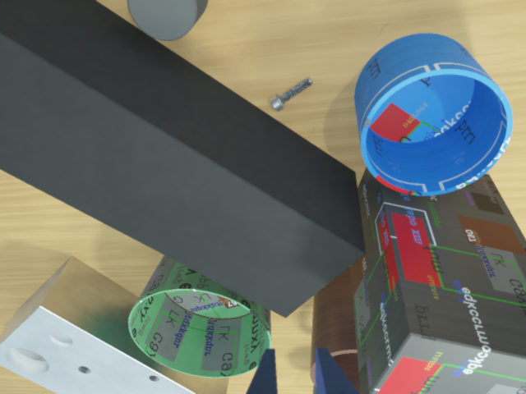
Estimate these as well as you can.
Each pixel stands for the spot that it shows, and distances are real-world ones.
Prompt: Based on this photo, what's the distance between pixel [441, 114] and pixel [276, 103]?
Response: around 11 cm

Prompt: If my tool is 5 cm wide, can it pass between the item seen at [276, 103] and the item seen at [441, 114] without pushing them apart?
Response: no

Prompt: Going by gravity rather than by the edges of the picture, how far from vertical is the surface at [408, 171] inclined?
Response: around 0 degrees

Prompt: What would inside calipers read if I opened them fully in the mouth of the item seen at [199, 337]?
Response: around 12 cm

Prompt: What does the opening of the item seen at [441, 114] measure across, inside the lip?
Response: around 7 cm

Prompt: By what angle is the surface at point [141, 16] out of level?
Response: around 0 degrees

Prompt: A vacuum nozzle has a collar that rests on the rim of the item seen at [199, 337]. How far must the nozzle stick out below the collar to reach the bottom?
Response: around 6 cm

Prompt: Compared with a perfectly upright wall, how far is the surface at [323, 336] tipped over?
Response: around 2 degrees

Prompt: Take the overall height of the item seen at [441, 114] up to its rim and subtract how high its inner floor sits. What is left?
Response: around 6 cm

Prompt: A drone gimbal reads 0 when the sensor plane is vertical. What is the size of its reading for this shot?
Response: around 53 degrees

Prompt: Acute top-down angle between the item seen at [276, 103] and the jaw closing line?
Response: around 38 degrees

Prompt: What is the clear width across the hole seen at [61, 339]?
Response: around 2 cm

